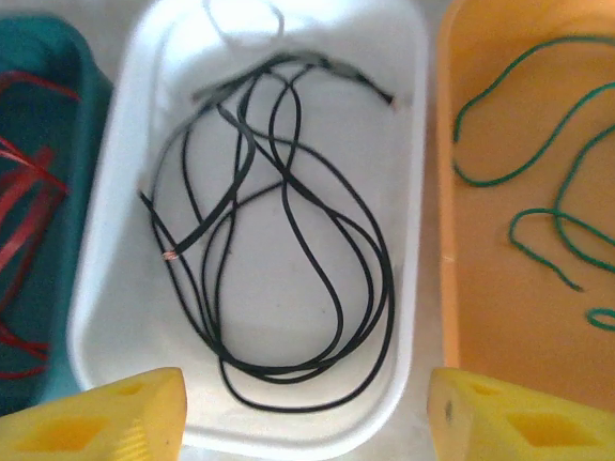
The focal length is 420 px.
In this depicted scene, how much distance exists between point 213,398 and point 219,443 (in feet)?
0.237

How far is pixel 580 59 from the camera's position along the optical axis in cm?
25.5

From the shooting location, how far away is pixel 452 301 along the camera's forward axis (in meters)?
0.182

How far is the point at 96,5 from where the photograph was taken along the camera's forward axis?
325 mm

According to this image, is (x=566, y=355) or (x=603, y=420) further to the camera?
(x=566, y=355)

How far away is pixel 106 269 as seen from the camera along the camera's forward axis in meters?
0.220

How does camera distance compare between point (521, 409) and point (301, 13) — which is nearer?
point (521, 409)

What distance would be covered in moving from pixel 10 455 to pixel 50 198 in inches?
10.66

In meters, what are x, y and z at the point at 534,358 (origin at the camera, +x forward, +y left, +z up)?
(0.230, -0.124, -0.070)

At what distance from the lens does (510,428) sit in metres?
0.065

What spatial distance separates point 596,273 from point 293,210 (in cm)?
17.7

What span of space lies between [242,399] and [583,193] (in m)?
0.232

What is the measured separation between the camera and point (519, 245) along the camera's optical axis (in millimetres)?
239

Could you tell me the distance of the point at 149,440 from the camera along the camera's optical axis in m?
0.073

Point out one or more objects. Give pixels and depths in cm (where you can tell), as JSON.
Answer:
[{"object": "orange tray", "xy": [497, 311], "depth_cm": 23.7}, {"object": "black cable", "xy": [283, 188]}, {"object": "green cable", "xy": [557, 214]}, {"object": "white tray", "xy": [374, 33], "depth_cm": 23.7}]

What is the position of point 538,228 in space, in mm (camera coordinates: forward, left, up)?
(243, -134, 1)

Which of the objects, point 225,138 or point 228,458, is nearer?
point 228,458

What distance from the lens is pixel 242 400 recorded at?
24.5cm
